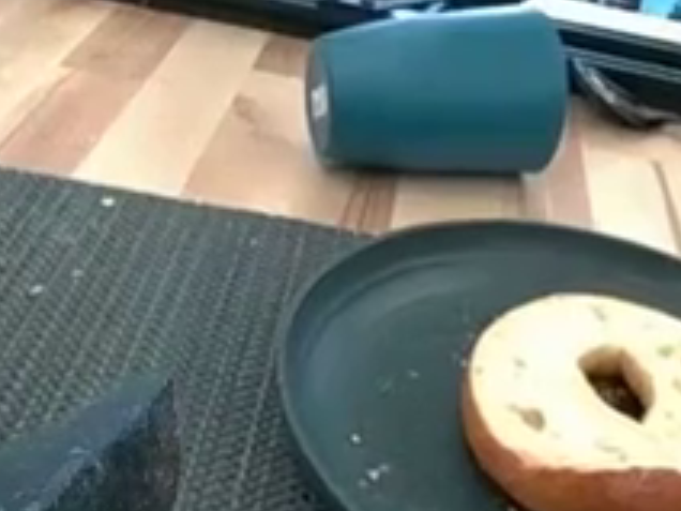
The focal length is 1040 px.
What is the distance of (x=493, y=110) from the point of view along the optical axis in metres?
0.449

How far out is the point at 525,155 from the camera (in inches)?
18.36

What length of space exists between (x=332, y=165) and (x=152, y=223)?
100 millimetres

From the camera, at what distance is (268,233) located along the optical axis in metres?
0.416

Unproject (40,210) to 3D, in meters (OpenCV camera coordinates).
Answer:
(-0.114, -0.017, 0.404)

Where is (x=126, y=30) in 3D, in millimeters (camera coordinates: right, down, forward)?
(-115, -122, 571)

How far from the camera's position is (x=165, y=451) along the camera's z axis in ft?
0.336

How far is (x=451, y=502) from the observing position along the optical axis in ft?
0.967

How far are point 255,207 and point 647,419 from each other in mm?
193

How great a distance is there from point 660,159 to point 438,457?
0.974ft

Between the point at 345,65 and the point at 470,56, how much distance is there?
0.178 ft

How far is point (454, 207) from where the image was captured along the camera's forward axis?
1.512 ft

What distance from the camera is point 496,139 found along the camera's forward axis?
45.6 cm

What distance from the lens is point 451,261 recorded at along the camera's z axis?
0.374 meters

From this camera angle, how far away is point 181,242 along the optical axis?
39.9 cm

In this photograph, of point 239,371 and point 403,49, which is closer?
point 239,371

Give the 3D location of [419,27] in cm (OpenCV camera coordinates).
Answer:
(3.5, -10.0, 45.2)

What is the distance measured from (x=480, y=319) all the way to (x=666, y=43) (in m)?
0.360

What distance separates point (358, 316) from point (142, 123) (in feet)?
0.600
